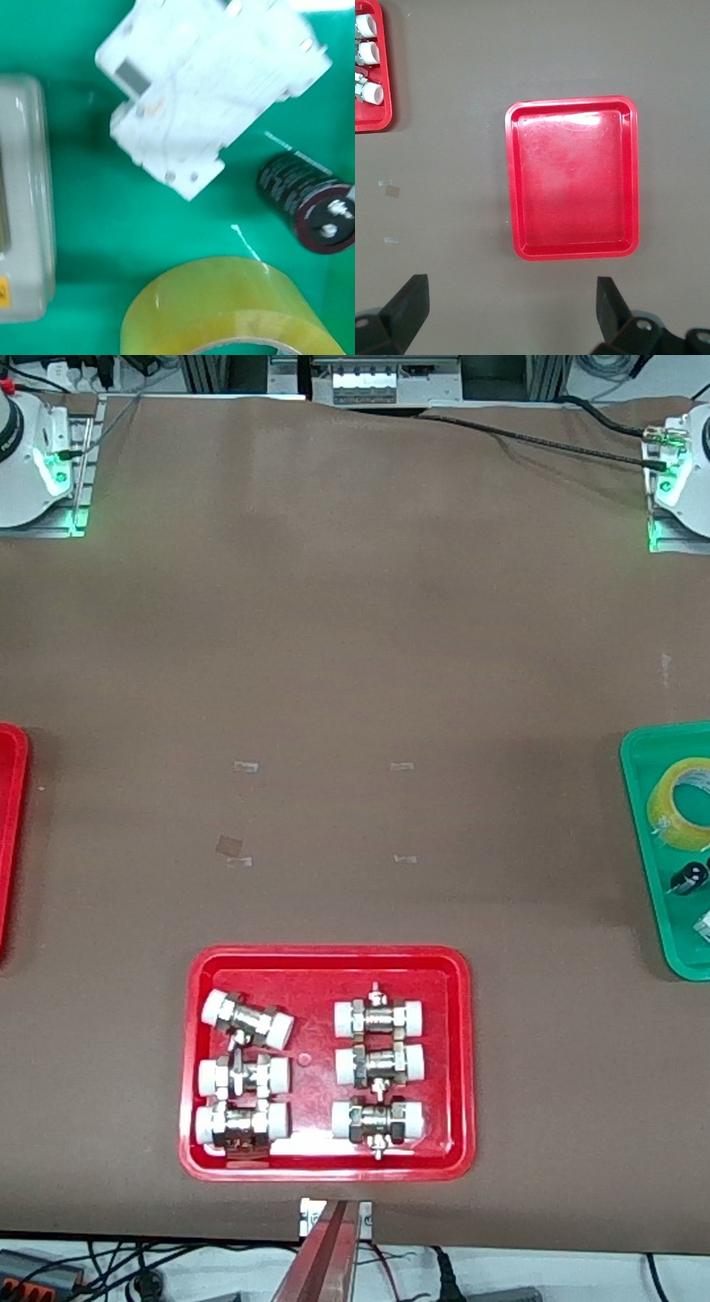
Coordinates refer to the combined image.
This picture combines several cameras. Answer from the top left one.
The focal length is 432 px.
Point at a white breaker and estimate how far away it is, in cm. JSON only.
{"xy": [210, 74], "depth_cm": 15.7}
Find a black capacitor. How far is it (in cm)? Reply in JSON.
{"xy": [313, 203], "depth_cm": 16.2}
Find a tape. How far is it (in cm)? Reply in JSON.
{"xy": [203, 317], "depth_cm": 18.6}
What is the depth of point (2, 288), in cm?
17.3
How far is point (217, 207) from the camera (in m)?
0.216
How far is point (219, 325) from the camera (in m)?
0.186
